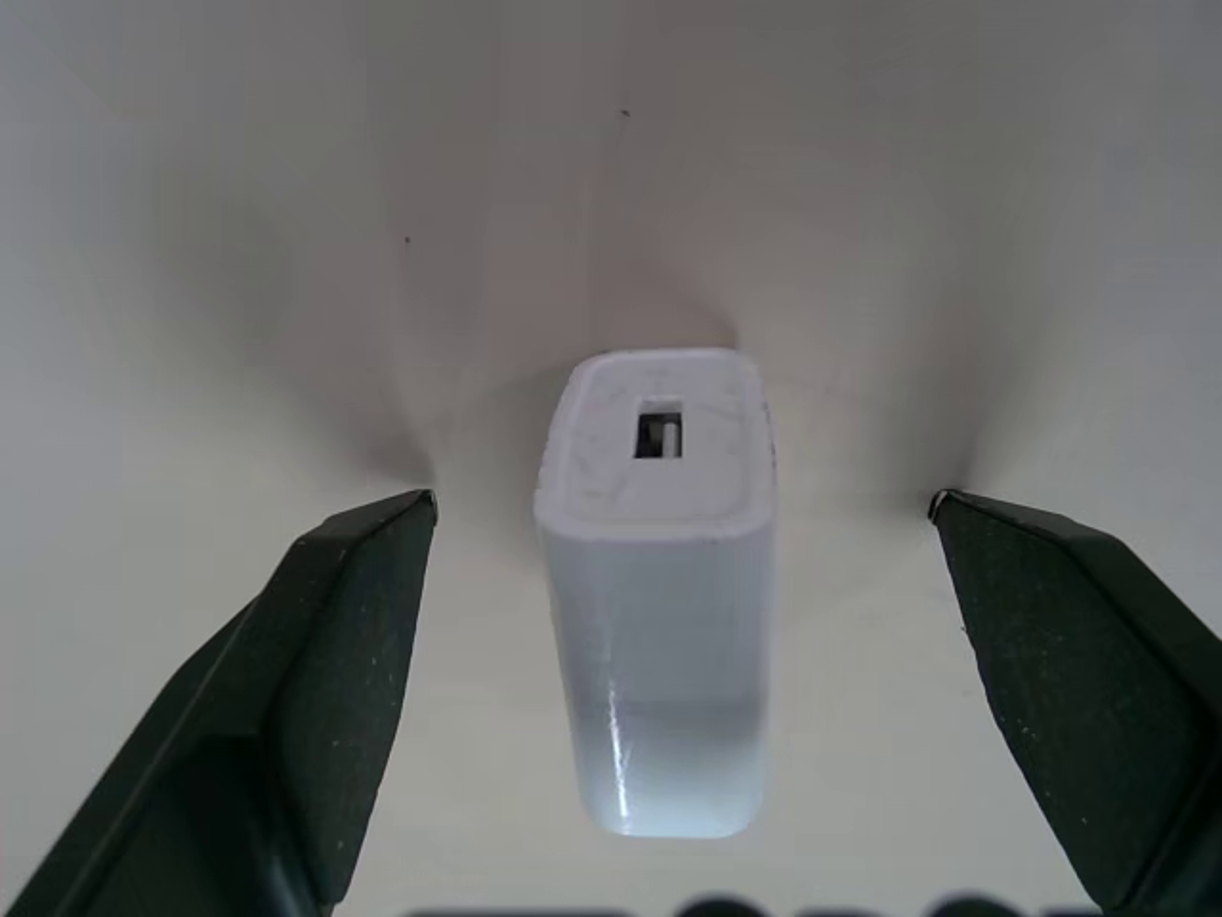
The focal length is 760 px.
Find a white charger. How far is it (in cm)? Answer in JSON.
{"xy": [657, 572], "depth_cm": 7.4}
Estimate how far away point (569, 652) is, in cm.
8.2
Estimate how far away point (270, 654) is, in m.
0.06
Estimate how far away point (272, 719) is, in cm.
5.8
